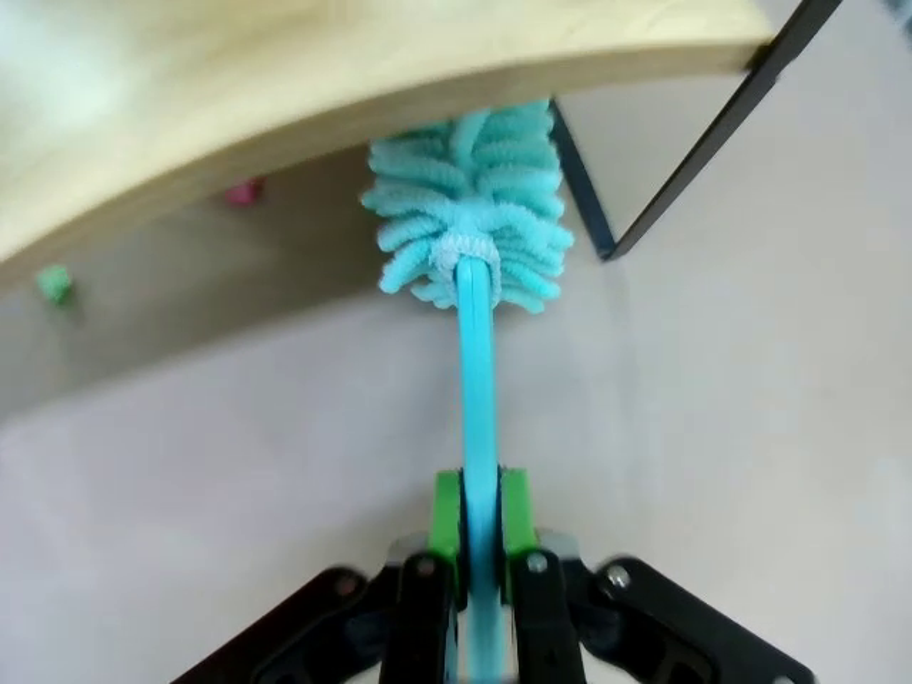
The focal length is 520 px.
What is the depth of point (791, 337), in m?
0.237
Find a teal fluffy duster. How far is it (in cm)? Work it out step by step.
Location: (466, 185)
Opposite edges: (379, 233), (562, 202)
Apparent span = √((562 - 379)² + (233 - 202)²) = 186 px
Physical span ≈ 5.8 cm
Distance = focal length · physical span / apparent span = 520 · 5.8 / 186 = 16.2 cm
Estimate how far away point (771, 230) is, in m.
0.248
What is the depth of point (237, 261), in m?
0.244
